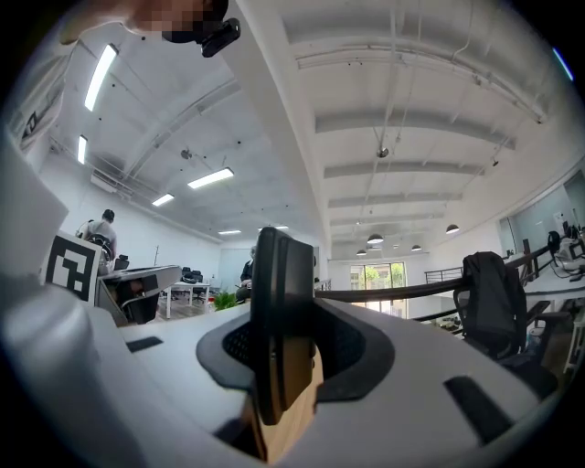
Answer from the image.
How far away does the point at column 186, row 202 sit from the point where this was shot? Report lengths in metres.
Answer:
Its depth is about 4.930 m.
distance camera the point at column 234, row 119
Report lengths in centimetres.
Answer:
208.2 cm, roughly.
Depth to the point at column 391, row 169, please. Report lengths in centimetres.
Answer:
Roughly 307.6 cm from the viewpoint.
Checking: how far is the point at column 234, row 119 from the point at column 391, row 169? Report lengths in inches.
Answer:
Just about 153.1 in.
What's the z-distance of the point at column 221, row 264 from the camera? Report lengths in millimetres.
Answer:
Looks like 6696 mm.
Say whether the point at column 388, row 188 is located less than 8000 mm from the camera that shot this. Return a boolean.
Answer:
True
